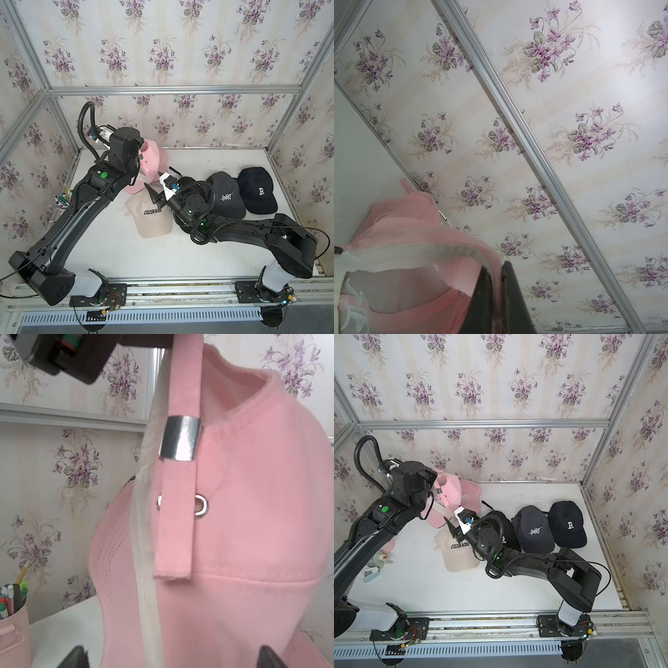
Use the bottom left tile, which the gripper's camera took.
How far back from the lens is the pink strap at pixel 175,529? 12.4 cm
What's the depth of point 109,344 in this frame? 10.6 cm
Say whether point 64,435 sits closer to the lens than point 287,540 does. Write 1 for yes and 0 for no. 0
Give an estimate of the distance between point 64,435 and the pink strap at pixel 175,529. 53.2 cm
